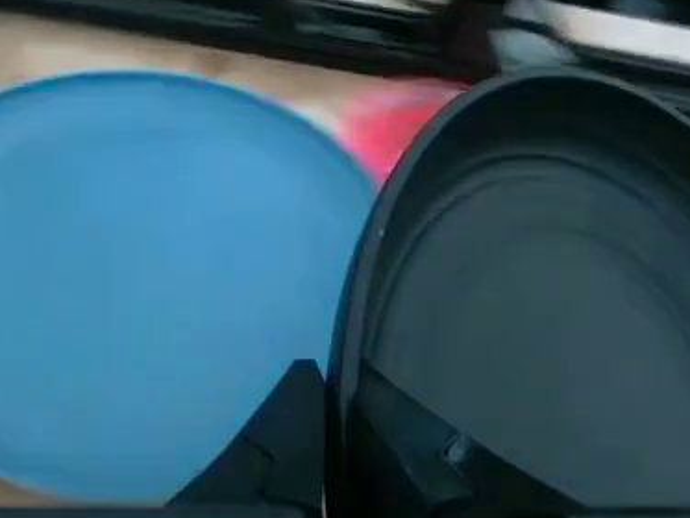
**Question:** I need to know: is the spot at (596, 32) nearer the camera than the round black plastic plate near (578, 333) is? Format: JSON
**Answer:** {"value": false}

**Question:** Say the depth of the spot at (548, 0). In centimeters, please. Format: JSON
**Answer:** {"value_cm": 47.1}

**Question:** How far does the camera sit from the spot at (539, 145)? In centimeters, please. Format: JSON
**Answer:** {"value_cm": 16.3}

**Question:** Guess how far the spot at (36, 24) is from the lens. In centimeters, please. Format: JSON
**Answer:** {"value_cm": 41.3}

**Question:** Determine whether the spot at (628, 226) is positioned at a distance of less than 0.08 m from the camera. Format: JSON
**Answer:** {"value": false}

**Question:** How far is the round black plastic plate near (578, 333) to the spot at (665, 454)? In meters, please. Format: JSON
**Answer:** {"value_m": 0.035}

